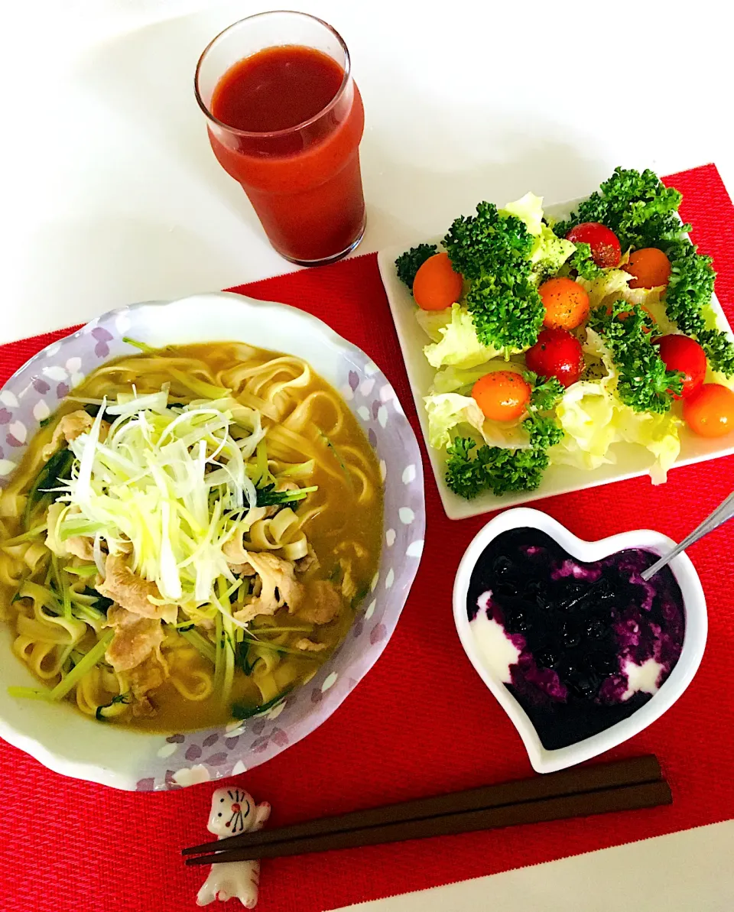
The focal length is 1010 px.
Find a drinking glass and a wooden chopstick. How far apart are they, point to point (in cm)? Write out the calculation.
Drinking glass: at (297, 151), depth ≈ 44.2 cm
Wooden chopstick: at (456, 823), depth ≈ 44.5 cm
Gap across the image ≈ 30.4 cm
Depth gap = 44.5 − 44.2 = 0.3 cm
Total distance = √(gap across the image² + depth gap²) = √(30.4² + 0.3²) = 30.4 cm
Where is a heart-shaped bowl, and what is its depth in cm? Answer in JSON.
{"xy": [586, 554], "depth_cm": 46.0}
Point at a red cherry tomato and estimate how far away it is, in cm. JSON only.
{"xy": [684, 361], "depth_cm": 47.5}
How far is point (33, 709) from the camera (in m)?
0.430
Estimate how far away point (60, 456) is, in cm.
46.0
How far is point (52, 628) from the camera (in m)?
0.453
